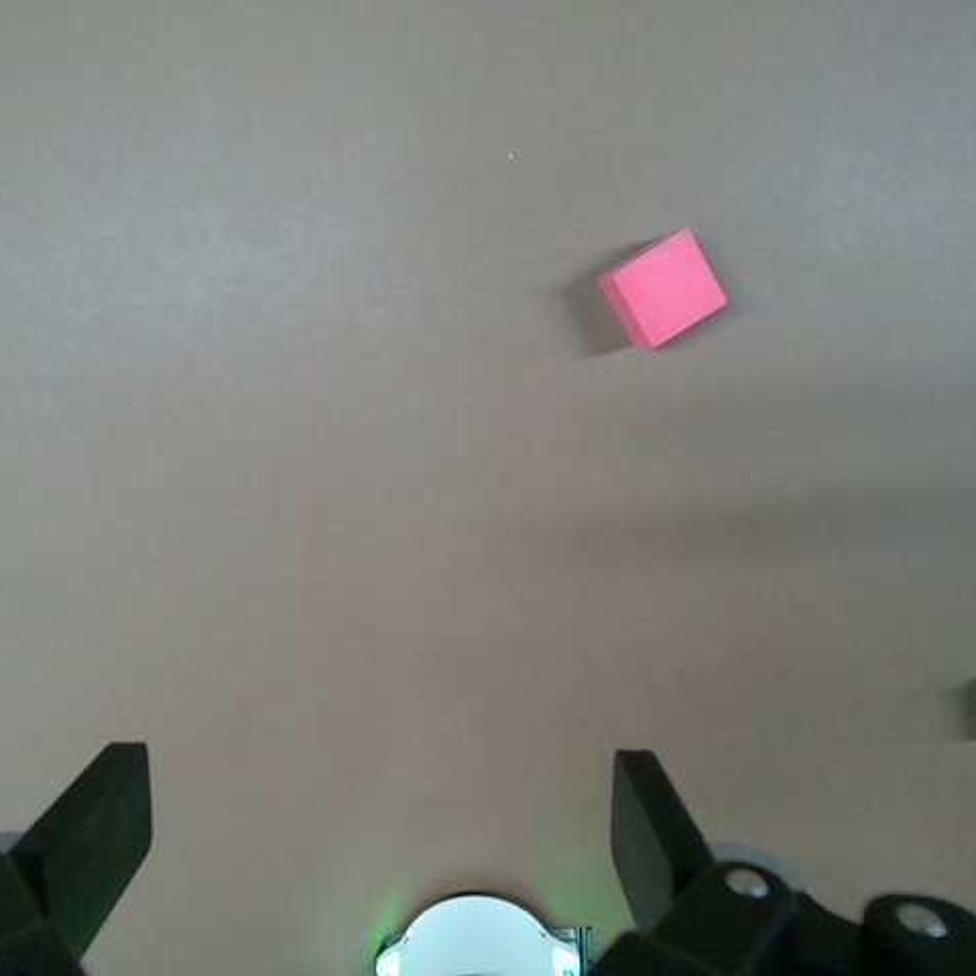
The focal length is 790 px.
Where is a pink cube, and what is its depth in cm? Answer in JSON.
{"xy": [661, 289], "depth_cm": 54.2}
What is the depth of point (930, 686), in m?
0.660
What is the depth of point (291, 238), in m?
0.602
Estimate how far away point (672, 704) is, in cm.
67.3
